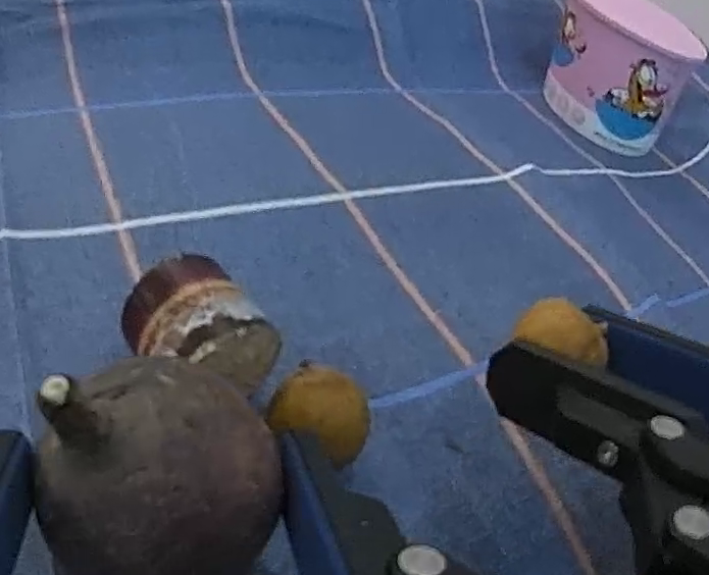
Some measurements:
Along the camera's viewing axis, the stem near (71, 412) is 9 cm out.
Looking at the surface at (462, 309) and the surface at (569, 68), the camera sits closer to the surface at (462, 309).
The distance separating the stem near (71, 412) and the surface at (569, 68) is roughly 36 cm.
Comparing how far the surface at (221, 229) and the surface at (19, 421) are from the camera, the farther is the surface at (221, 229).
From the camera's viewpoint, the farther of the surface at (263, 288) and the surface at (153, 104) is the surface at (153, 104).
